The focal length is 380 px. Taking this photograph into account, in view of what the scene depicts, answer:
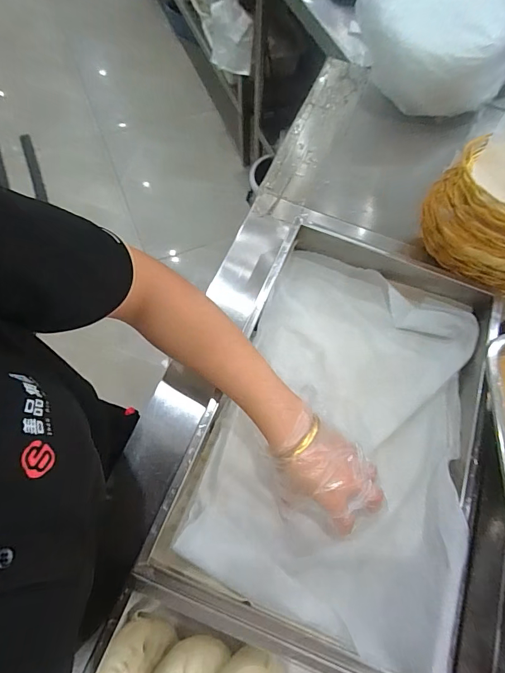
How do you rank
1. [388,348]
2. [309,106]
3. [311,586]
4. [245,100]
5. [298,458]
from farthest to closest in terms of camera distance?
1. [245,100]
2. [309,106]
3. [388,348]
4. [311,586]
5. [298,458]

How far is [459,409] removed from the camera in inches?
18.93

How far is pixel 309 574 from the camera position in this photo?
0.423m

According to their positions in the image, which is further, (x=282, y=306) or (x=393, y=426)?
(x=282, y=306)

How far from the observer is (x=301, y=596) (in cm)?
41.4

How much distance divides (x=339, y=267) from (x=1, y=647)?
20.45 inches

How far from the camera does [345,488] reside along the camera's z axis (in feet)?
1.197

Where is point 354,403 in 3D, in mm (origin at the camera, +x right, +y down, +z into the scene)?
(137, 89, 493)

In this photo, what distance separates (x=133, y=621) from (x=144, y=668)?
4.0 cm

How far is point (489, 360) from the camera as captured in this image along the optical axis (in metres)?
0.418

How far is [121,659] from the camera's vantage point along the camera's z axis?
365 millimetres

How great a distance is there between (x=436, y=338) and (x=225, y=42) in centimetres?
129.7

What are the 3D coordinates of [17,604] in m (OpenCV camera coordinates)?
(-0.122, 0.140, 0.209)

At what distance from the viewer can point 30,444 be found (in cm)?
22.0

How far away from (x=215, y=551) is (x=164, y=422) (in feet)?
0.524

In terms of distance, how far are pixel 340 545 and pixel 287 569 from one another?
0.216 ft

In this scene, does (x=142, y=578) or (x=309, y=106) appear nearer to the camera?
(x=142, y=578)

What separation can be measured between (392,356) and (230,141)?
5.479ft

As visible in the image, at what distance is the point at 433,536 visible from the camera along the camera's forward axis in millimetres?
393

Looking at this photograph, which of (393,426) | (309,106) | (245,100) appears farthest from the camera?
(245,100)

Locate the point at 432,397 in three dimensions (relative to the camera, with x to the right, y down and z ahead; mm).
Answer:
(241, 81, 488)

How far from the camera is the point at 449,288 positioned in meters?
0.536

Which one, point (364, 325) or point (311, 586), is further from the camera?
point (364, 325)
